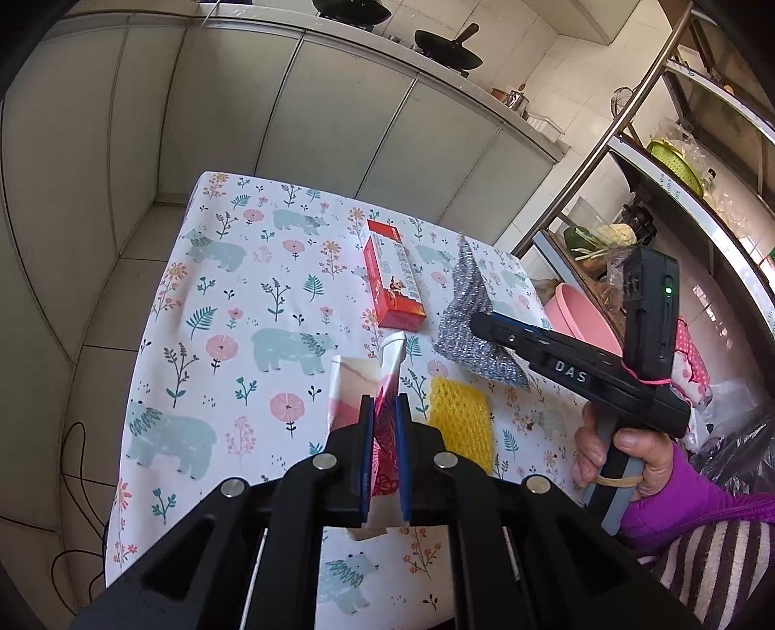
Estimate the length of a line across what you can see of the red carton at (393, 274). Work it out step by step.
Physical size ~ 4.4 cm
Edges: (369, 280), (411, 271)
Apparent size = sqrt((411 - 369)**2 + (280 - 271)**2) = 43 px
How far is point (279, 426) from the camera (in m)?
0.173
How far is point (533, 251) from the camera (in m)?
1.194
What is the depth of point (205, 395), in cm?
16.0
